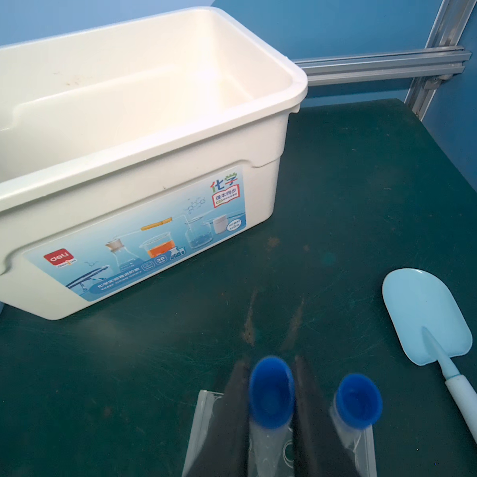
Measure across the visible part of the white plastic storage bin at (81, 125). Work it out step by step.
Physical size ≈ 26.5 cm
Edges: (67, 35), (118, 290)
Size in pixels = √((118 - 67)² + (290 - 35)²) = 260 px
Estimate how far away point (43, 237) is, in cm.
19.4
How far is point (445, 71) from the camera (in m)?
0.441
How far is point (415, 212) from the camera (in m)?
0.362
